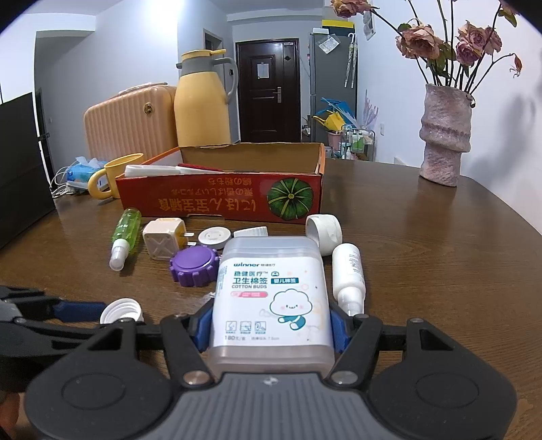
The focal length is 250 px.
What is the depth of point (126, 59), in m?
2.058
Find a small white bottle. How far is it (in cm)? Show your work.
Location: (349, 270)
Edges: (332, 280), (364, 279)
Size in the image = √((364 - 332)² + (280 - 279)²) = 32 px
Real size ≈ 2.7 cm
Depth = focal length · real size / size in the image = 250 · 2.7 / 32 = 21.1 cm
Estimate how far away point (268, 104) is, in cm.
405.6
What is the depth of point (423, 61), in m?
0.797
